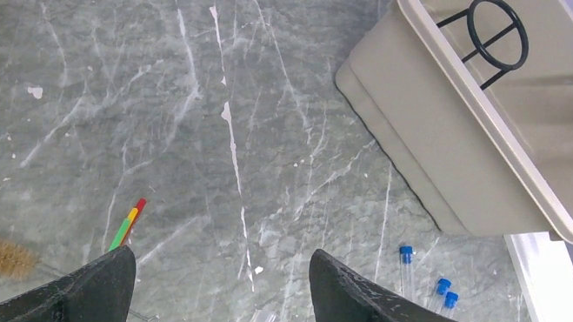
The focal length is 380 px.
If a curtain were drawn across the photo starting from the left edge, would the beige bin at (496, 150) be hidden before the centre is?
No
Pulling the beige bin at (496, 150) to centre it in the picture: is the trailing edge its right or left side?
Right
